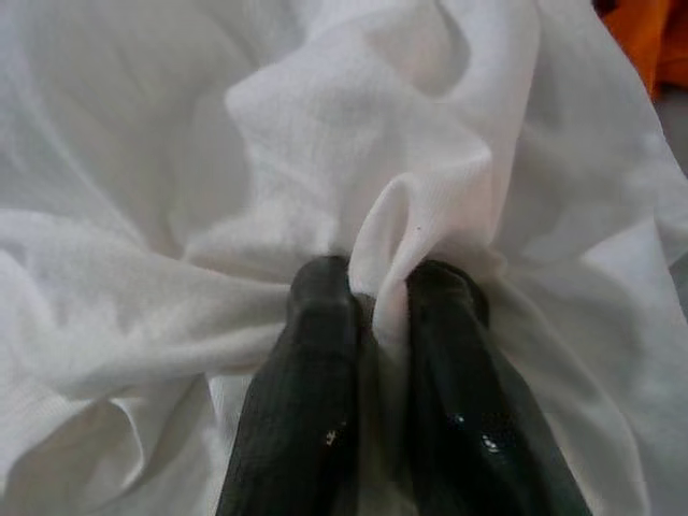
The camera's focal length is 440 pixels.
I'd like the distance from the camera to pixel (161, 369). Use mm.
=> 83 mm
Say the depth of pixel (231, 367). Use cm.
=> 8.8 cm
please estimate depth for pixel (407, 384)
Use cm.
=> 6.9 cm
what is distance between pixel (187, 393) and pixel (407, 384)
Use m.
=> 0.052 m
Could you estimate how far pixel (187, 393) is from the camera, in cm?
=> 9.5 cm
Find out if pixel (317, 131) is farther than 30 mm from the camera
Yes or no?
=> Yes
